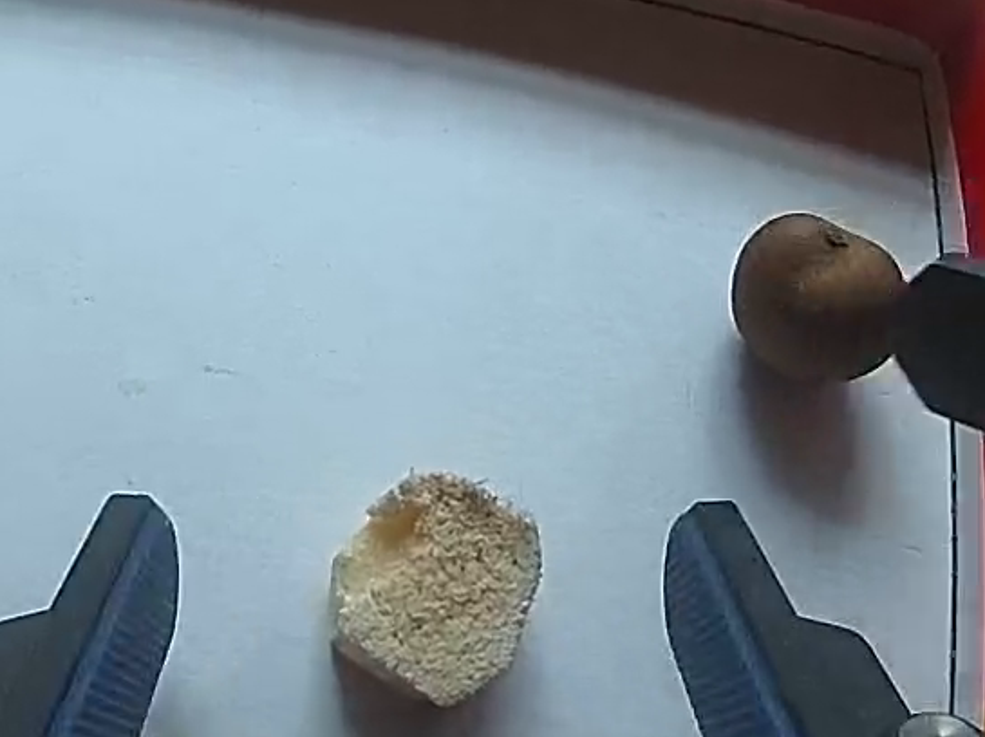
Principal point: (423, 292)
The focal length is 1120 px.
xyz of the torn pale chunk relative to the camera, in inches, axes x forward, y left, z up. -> (4.9, -0.1, -1.4)
